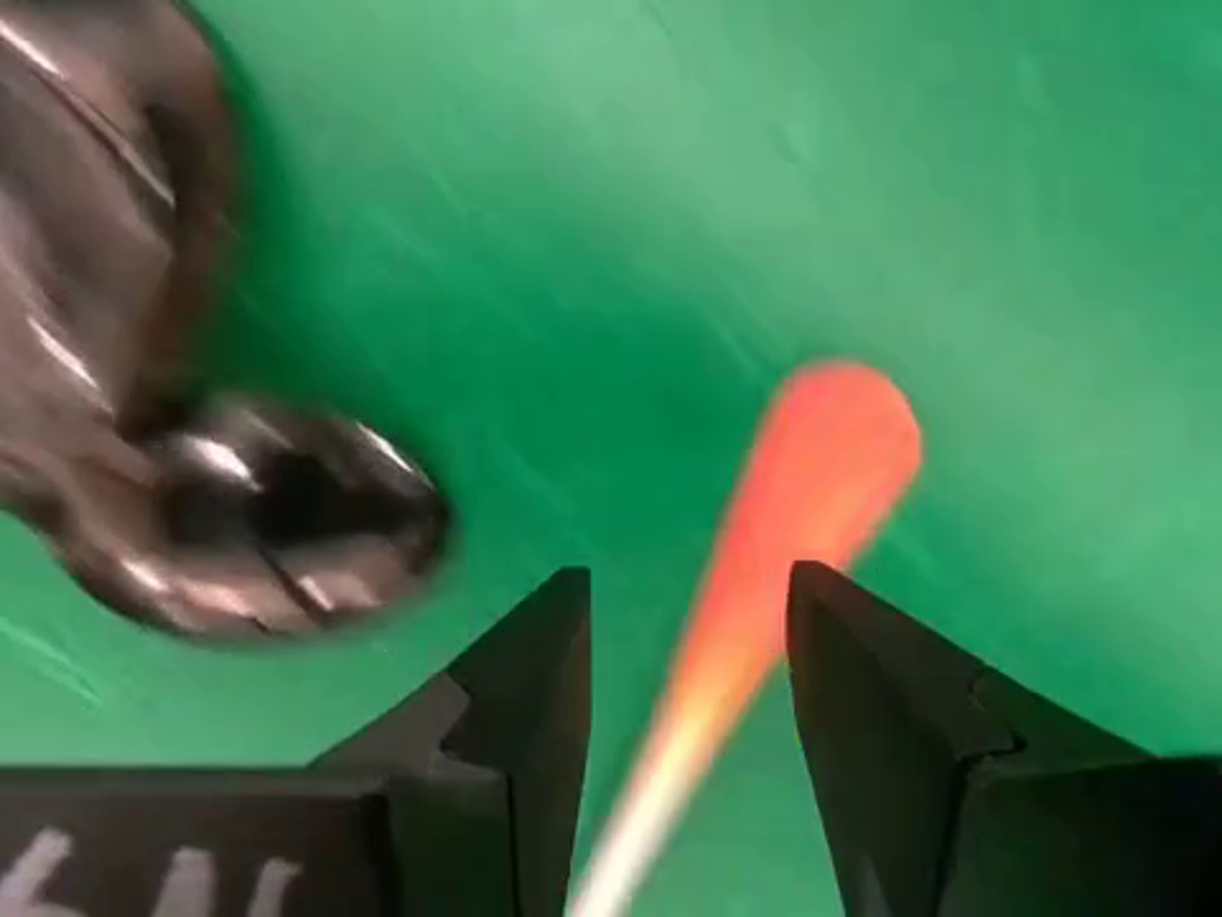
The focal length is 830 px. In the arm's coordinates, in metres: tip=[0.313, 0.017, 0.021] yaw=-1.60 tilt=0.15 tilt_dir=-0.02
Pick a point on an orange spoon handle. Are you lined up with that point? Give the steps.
Orange spoon handle: pixel (798, 497)
Going straight down, the gripper lands at: (665, 541)
Error right in the image ~ 0.021 m
Error up in the image ~ 0.008 m
Image right, in the arm's axes = (cos(yaw), sin(yaw)) = (cos(-1.60), sin(-1.60)) = (-0.029, -1.000)
Image up, in the arm's axes = (-sin(yaw), cos(yaw)) = (1.000, -0.029)
Move = error right * image right + error up * image up = 0.021 * (-0.029, -1.000) + 0.008 * (1.000, -0.029) = (0.007, -0.021) m
Goal = tip + move = (0.313, 0.017) + (0.007, -0.021) = (0.320, -0.004) m
Length of the move = sqrt(0.007**2 + (-0.021)**2) = 0.022 m
Lined up (within 0.02 m)? 0.022 >= 0.02, so no
